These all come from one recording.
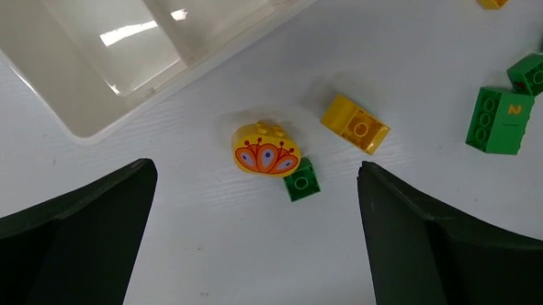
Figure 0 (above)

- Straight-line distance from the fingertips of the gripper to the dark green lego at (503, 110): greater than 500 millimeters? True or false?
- False.
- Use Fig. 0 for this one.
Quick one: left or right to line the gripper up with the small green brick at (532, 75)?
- Right.
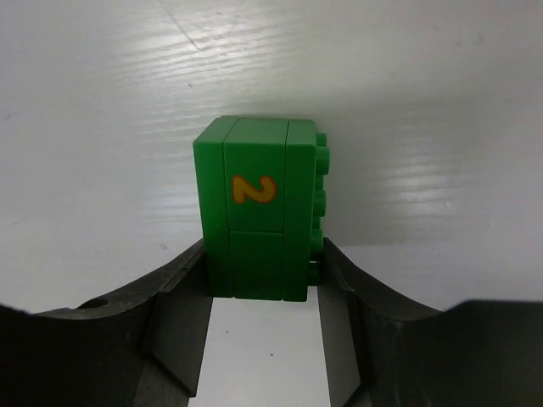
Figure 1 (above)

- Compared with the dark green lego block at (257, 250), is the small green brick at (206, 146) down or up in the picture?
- Up.
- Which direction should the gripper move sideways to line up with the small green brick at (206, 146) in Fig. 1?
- Left.
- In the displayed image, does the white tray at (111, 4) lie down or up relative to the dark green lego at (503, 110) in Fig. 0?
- Up.
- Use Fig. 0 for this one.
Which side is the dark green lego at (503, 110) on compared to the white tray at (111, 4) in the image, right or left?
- Right.
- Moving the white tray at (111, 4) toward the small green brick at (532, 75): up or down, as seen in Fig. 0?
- Down.
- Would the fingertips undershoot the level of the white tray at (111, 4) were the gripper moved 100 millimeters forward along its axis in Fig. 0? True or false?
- True.
